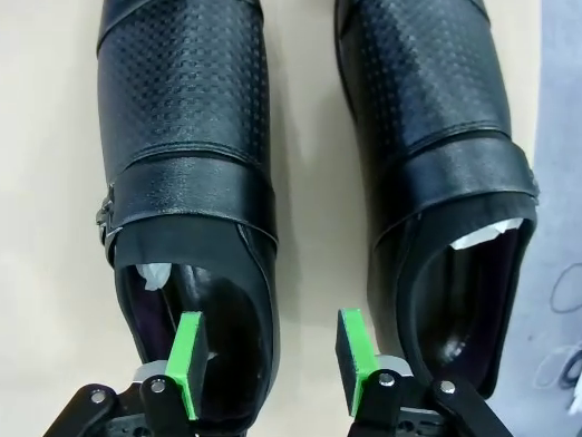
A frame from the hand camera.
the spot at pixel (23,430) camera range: 29.7 centimetres
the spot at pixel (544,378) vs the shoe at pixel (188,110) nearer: the shoe at pixel (188,110)
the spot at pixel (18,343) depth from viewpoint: 25.8 centimetres
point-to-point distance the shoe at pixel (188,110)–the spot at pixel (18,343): 25.2 centimetres
